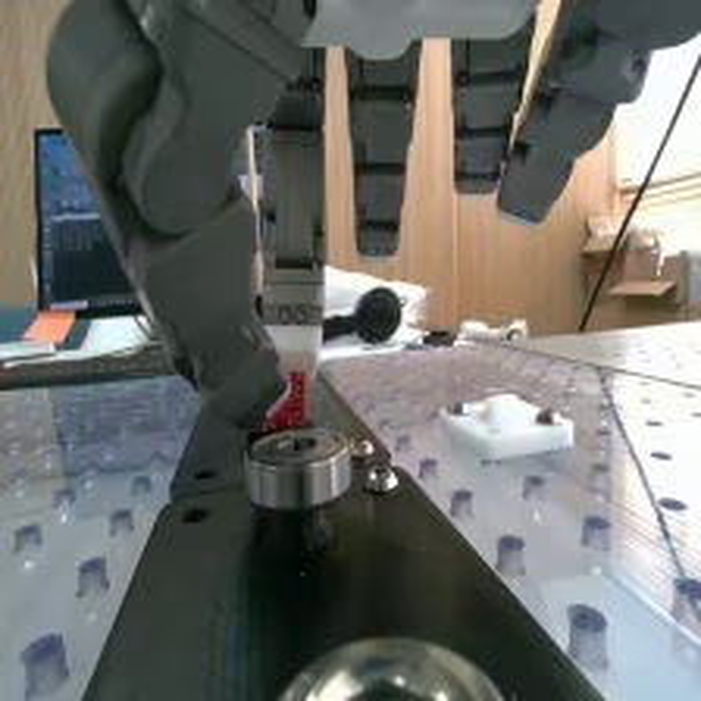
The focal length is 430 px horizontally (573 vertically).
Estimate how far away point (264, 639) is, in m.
0.068
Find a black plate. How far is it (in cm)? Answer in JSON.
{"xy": [314, 602], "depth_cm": 7.6}
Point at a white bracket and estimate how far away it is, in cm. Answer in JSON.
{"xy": [508, 427], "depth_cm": 15.9}
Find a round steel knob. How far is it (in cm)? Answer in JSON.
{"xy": [298, 467], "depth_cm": 8.7}
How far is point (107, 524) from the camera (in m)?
0.128
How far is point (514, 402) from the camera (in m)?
0.180
